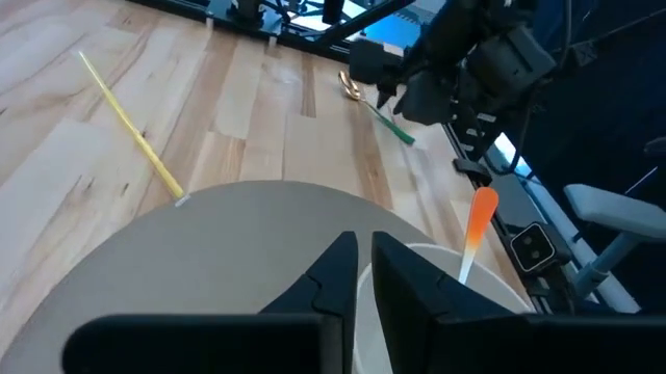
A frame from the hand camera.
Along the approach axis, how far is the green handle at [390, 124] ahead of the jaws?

42.4cm

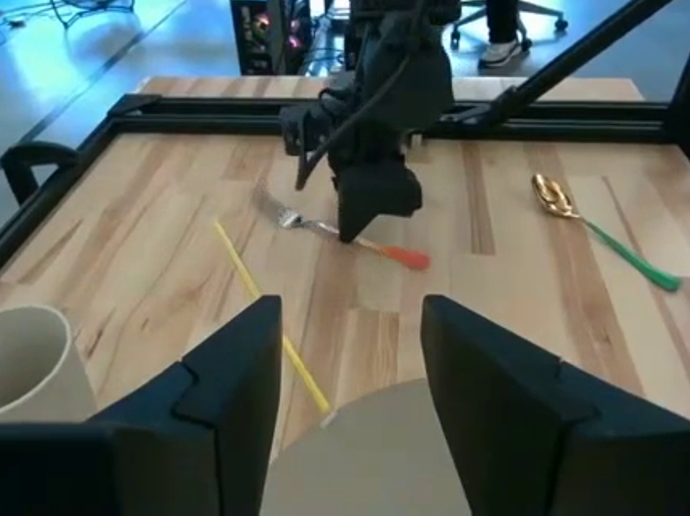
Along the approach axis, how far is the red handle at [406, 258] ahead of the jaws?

35.8cm

